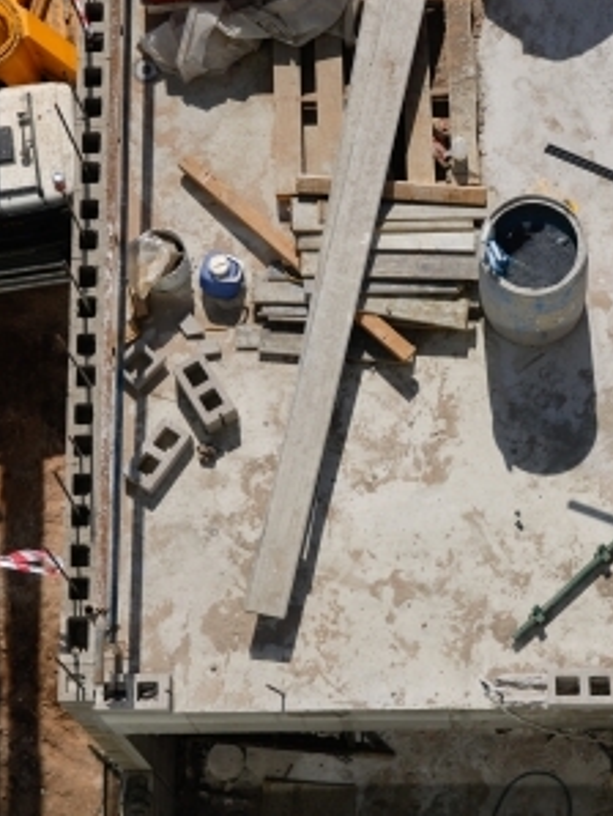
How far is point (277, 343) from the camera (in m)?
12.000
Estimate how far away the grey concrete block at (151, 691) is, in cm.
1109.4
